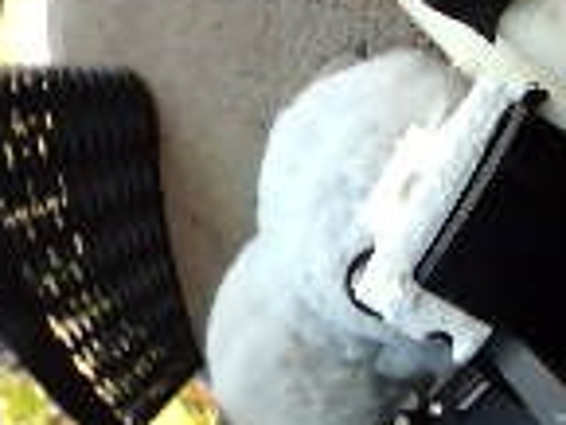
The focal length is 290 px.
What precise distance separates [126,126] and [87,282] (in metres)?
0.102

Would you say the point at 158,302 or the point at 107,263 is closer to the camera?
the point at 107,263

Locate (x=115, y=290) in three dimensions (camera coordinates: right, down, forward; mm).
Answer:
(-118, 57, 200)

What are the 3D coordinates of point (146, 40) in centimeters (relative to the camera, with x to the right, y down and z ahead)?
(-10.0, -11.3, 18.0)

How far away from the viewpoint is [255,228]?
170 millimetres

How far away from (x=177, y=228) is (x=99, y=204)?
0.205 feet

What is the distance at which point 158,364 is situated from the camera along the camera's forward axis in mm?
256

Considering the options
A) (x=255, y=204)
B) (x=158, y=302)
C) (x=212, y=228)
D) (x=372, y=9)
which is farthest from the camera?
(x=158, y=302)

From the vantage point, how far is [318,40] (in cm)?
10.9

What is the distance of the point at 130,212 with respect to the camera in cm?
19.5

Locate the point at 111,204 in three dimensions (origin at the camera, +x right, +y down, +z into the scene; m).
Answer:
(-0.109, -0.001, 0.180)

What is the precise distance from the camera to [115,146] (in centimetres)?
17.0

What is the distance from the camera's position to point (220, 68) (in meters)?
0.146

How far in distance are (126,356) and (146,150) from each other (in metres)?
0.162

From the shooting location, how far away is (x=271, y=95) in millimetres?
132

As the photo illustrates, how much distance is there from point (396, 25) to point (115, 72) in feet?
0.574

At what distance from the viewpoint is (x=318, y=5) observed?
0.103 metres

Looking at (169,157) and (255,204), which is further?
(169,157)

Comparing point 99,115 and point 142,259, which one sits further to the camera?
point 142,259

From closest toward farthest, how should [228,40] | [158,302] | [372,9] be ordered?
[372,9] → [228,40] → [158,302]

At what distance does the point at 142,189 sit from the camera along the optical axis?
0.199m

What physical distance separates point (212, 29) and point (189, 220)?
125 millimetres

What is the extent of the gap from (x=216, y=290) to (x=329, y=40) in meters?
0.187
